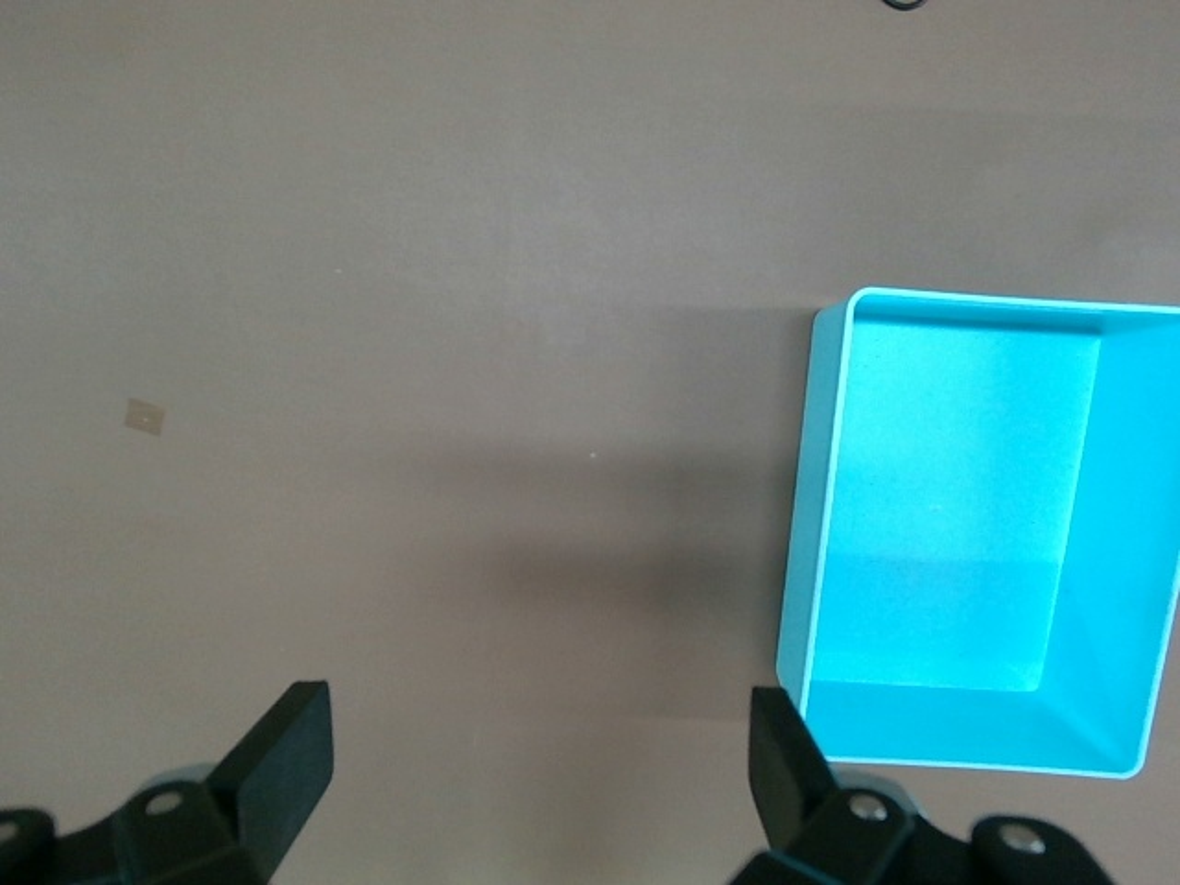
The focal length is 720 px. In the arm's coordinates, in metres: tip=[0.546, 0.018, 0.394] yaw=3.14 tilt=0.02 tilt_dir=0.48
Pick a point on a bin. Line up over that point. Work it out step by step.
Bin: at (814, 554)
Where the gripper would land: (585, 458)
Offset right in the image: about 0.157 m
Offset up in the image: about -0.058 m
Image right, in the arm's axes = (cos(yaw), sin(yaw)) = (cos(3.14), sin(3.14)) = (-1.000, 0.002)
Image up, in the arm's axes = (-sin(yaw), cos(yaw)) = (-0.002, -1.000)
Move = offset right * image right + offset up * image up = 0.157 * (-1.000, 0.002) + (-0.058) * (-0.002, -1.000) = (-0.157, 0.058) m
Target = tip + move = (0.546, 0.018) + (-0.157, 0.058) = (0.389, 0.076) m
Length of the move = sqrt((-0.157)^2 + 0.058^2) = 0.167 m
Lined up before moving (within 0.02 m)? 0.167 >= 0.02, so no
